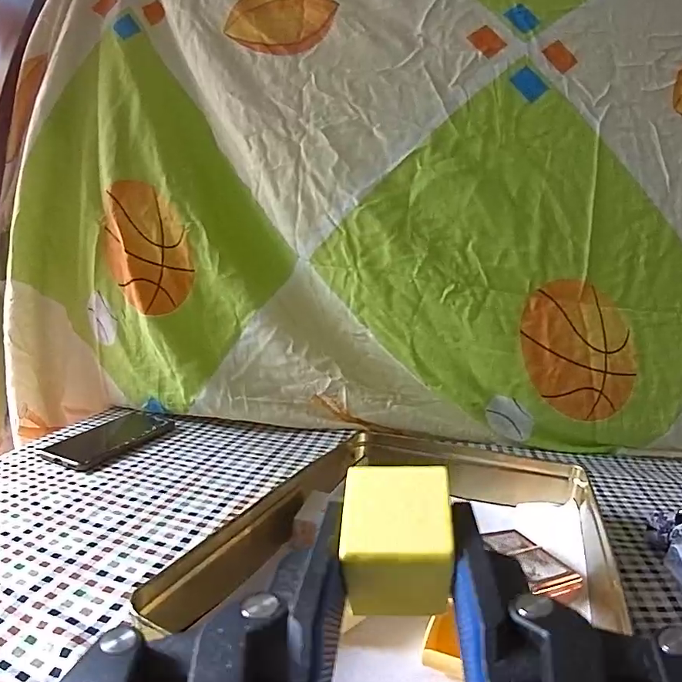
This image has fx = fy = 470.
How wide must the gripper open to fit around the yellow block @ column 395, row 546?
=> 24 mm
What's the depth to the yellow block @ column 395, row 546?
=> 98 mm
